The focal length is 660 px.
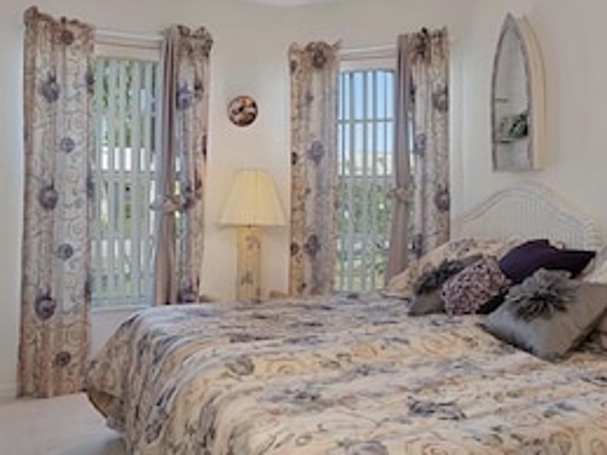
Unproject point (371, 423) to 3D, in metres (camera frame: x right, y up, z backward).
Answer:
(0.17, -0.49, -1.66)

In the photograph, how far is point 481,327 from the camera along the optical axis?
2.66 meters

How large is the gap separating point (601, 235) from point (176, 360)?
2188mm

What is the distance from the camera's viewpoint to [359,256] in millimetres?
4713

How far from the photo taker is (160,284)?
4415mm

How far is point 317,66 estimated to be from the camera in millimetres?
4671

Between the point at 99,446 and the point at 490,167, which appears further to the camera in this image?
the point at 490,167

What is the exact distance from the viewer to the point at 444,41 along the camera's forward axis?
170 inches

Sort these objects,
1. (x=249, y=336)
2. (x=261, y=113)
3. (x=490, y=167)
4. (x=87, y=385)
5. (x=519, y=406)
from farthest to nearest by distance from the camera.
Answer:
(x=261, y=113), (x=490, y=167), (x=87, y=385), (x=249, y=336), (x=519, y=406)

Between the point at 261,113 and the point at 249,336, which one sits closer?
the point at 249,336

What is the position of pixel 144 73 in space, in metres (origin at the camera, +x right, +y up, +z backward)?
(-1.09, 1.06, -4.49)

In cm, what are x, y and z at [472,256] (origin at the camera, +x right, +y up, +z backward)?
(86, -15, -334)

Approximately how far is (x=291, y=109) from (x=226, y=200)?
810 millimetres

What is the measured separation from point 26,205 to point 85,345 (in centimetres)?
95

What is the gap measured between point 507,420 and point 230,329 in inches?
49.7

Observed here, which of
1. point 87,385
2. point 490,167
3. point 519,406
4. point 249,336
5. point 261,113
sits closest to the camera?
point 519,406

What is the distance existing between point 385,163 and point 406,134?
0.28 metres

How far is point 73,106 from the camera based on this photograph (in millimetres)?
4134

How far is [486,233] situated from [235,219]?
1.66m

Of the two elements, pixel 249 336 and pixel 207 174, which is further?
pixel 207 174

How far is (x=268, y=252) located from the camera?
4864 millimetres

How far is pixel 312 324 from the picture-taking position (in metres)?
2.81

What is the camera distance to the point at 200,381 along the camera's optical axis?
2054 millimetres
